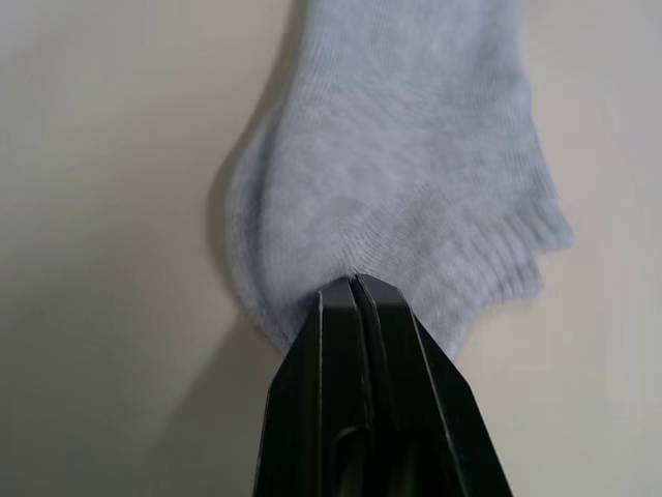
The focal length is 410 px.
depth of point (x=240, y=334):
9.2 cm.
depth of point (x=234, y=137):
10.8 cm.
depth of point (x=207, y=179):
10.3 cm.
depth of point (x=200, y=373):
9.2 cm.
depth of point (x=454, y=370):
6.4 cm.
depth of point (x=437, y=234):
11.0 cm.
